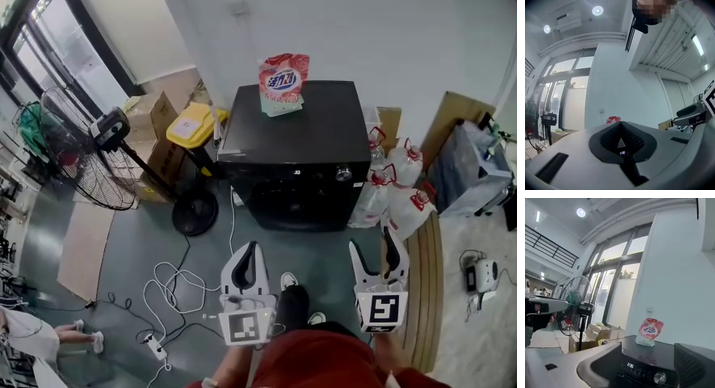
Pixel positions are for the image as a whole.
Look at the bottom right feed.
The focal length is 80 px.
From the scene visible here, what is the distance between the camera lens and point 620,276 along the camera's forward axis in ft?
8.281

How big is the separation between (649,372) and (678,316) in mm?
908

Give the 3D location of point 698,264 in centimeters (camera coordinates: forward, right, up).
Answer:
(91.4, 123.3, 54.9)

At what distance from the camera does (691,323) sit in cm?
74.3

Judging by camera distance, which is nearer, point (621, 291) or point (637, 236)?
point (621, 291)

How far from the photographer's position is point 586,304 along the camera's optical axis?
1.102 m

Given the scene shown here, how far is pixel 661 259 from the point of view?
139.9cm

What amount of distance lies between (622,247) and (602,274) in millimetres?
1335

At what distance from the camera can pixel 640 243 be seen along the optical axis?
2604 mm

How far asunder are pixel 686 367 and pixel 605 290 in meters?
2.748

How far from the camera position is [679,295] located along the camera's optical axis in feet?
3.205

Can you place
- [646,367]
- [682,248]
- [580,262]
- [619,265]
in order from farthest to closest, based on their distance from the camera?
[580,262] > [619,265] > [682,248] > [646,367]

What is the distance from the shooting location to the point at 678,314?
90.4cm

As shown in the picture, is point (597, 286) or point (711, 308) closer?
point (711, 308)

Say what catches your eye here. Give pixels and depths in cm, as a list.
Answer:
- dial (660,378): 23.9 cm

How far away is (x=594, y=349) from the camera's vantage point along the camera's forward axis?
6.9cm

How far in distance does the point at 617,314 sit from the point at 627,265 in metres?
1.538

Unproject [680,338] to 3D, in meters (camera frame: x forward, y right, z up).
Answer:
(0.775, 0.778, -0.612)
